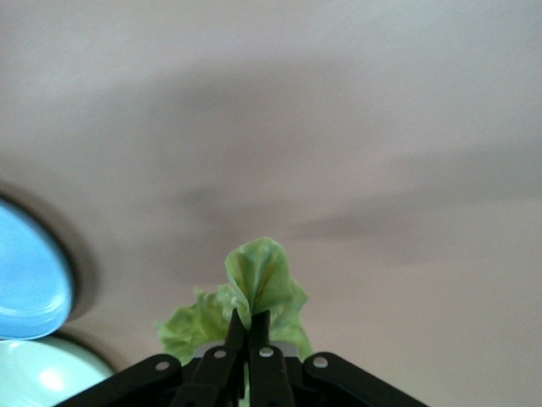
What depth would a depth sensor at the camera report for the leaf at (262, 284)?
~0.148 m.
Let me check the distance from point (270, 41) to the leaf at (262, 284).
~0.179 m.
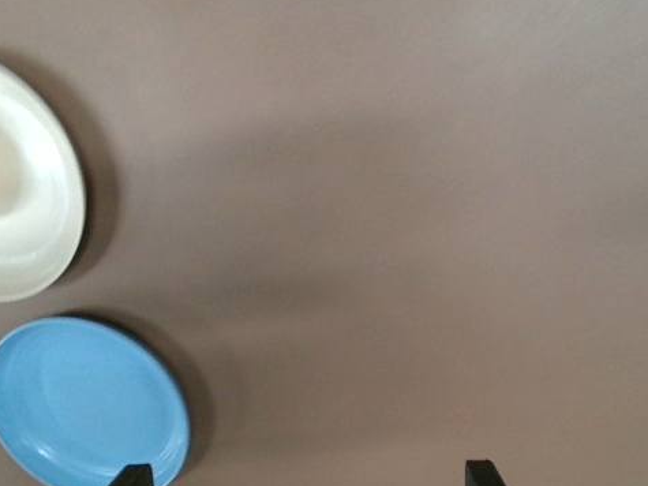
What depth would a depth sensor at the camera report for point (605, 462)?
~0.436 m.
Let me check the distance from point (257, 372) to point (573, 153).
~0.313 m.
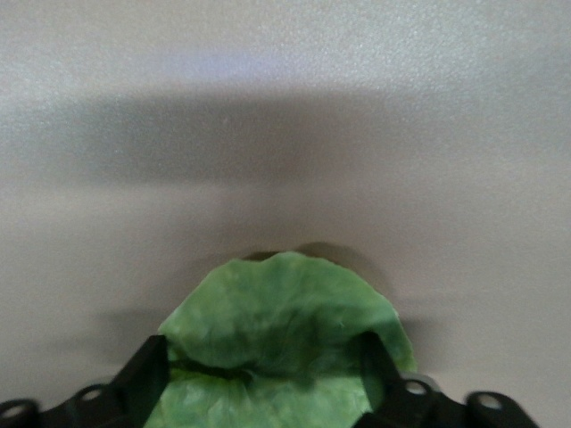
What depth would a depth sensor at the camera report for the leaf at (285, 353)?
~0.137 m.
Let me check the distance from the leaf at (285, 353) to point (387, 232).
~0.062 m.
